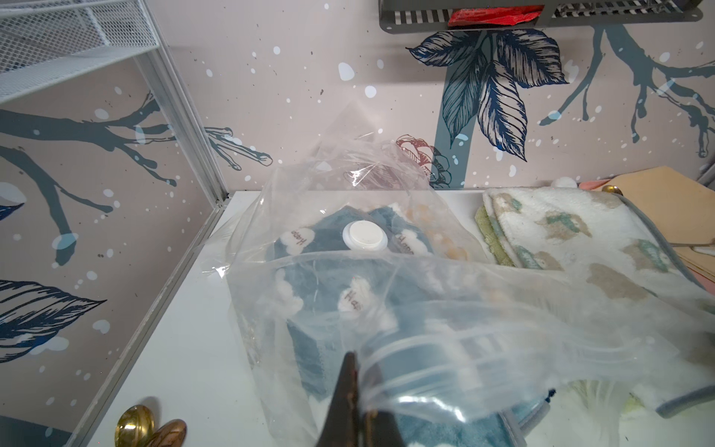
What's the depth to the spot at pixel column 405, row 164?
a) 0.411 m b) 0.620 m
b
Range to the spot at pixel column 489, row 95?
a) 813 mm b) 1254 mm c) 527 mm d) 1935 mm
c
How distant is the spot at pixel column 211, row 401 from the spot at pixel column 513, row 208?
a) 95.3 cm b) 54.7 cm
b
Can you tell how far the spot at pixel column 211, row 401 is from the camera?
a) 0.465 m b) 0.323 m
b
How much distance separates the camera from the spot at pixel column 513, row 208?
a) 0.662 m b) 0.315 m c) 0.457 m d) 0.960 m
c
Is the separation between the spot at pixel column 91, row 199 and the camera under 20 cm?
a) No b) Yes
a
